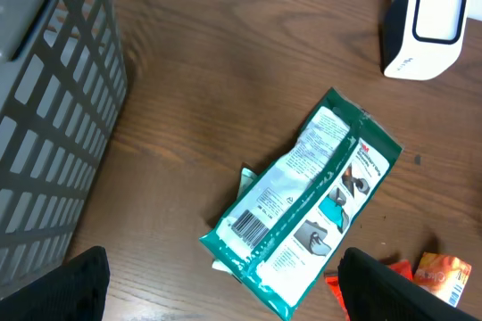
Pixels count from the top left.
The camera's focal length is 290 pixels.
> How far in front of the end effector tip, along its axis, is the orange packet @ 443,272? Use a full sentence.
The forward offset of the orange packet @ 443,272 from the gripper's fingertips along the approach axis is 0.185 m.
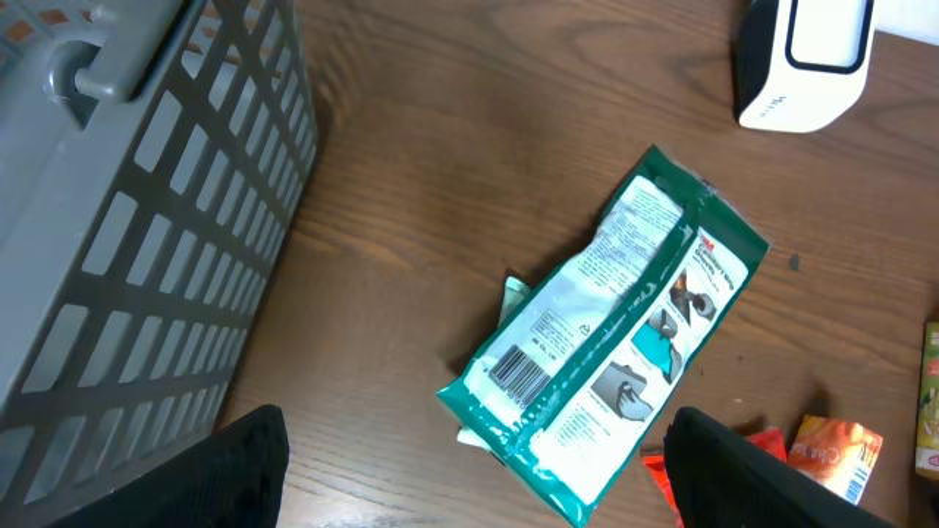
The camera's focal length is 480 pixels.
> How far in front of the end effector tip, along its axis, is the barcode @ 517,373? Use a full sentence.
The forward offset of the barcode @ 517,373 from the gripper's fingertips along the approach axis is 0.200 m.
